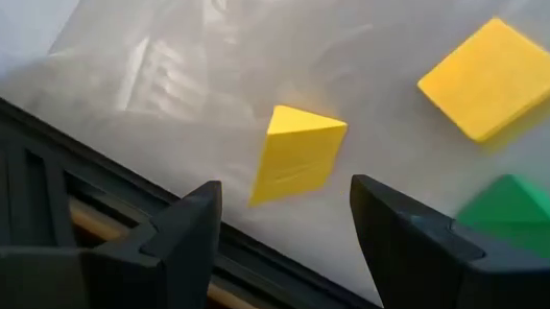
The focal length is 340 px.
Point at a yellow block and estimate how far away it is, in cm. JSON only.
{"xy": [494, 79], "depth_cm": 10.4}
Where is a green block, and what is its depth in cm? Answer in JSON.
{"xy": [512, 212], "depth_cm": 11.7}
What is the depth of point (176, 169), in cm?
16.3
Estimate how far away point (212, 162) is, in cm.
15.8
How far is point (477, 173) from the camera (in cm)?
13.2
